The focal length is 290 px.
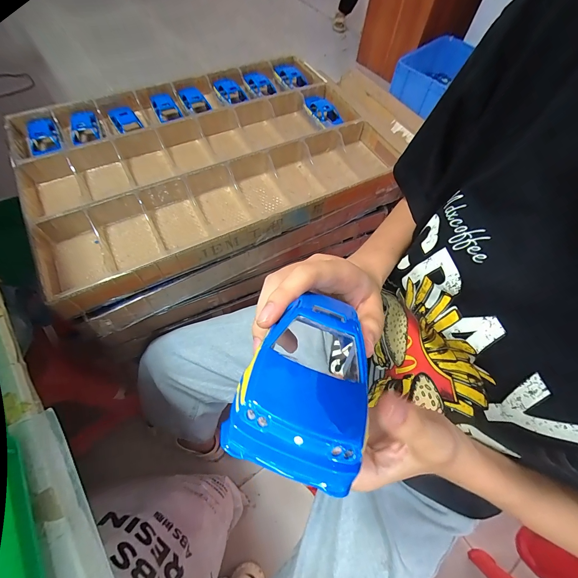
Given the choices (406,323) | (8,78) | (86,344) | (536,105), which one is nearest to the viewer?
(536,105)

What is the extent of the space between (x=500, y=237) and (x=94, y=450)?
984 mm

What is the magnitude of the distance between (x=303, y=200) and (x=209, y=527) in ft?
2.351

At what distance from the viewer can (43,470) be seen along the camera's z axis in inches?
9.19

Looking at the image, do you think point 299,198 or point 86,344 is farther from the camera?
point 86,344

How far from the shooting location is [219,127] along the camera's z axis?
2.037 ft

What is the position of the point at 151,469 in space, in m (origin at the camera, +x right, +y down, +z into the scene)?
(-0.403, 0.528, 0.848)

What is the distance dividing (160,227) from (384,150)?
49.0 cm

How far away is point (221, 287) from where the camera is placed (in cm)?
56.7

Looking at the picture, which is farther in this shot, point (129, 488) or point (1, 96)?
point (1, 96)

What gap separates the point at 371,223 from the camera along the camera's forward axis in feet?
2.131

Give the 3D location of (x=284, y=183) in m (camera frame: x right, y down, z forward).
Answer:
(-0.009, -0.211, 0.584)

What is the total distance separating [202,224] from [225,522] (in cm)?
68.5

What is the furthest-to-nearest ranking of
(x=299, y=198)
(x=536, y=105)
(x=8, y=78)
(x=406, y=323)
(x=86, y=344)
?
1. (x=8, y=78)
2. (x=86, y=344)
3. (x=299, y=198)
4. (x=406, y=323)
5. (x=536, y=105)

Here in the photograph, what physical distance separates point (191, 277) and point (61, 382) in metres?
0.498

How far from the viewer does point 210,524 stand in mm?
629

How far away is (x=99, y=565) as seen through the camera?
21.5 cm

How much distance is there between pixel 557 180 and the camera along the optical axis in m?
0.174

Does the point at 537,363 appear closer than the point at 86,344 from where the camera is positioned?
Yes

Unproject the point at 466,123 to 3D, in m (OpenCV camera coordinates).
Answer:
(0.139, -0.130, 0.230)

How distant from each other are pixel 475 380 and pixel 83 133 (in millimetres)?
770

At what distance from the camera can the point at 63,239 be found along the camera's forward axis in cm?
48.0

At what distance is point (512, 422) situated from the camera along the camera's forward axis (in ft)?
0.663
